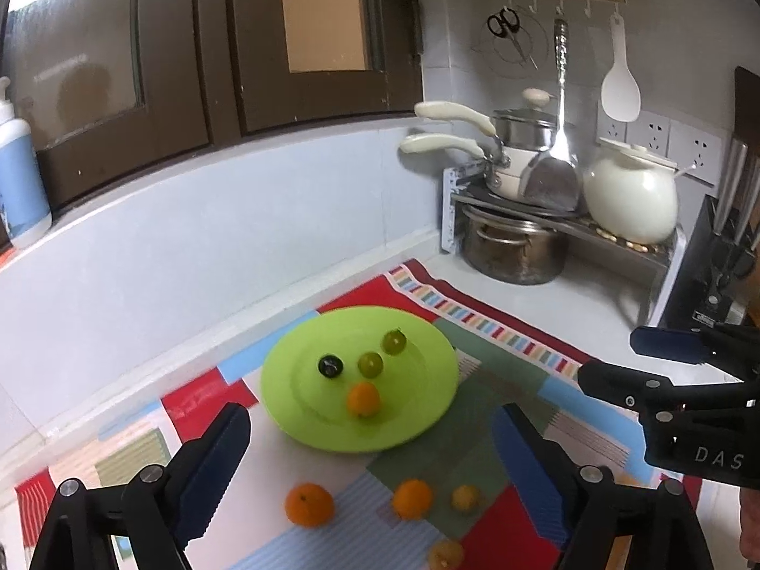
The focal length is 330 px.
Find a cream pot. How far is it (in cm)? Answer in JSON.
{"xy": [630, 190], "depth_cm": 29.8}
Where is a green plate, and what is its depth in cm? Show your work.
Pixel: (418, 382)
Edge pixels: (261, 379), (457, 379)
Span in the image = 457 − 261 = 196 px
Real span ≈ 21.4 cm
Depth = focal length × real span ÷ span in the image = 330 × 21.4 ÷ 196 = 36.0 cm
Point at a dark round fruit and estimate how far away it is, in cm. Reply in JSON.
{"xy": [331, 364], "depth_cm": 35.4}
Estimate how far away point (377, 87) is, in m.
0.448
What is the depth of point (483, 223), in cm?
47.8
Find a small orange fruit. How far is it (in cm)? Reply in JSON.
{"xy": [310, 507], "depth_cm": 22.0}
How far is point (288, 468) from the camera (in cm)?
28.0
